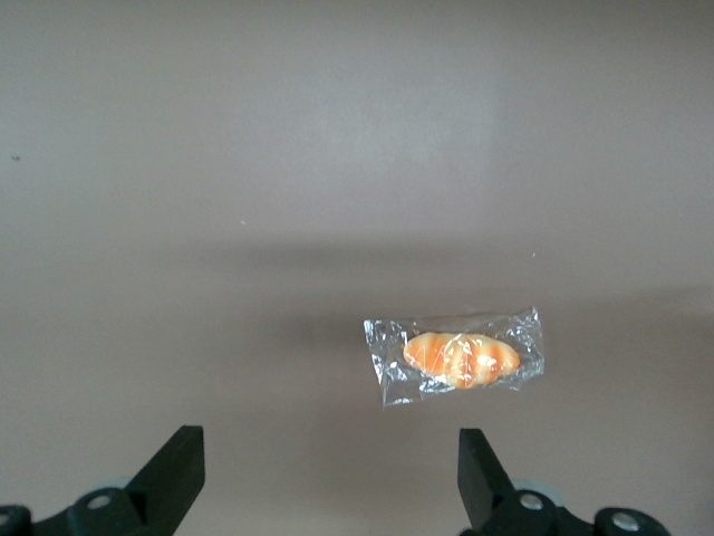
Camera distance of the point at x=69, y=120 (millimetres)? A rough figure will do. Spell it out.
Four hundred seventy-two millimetres.
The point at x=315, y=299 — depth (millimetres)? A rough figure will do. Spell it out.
Five hundred nine millimetres.
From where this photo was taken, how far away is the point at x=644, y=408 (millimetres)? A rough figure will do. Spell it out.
Five hundred thirty-three millimetres.
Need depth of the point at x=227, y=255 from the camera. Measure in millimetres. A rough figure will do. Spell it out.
Five hundred millimetres.
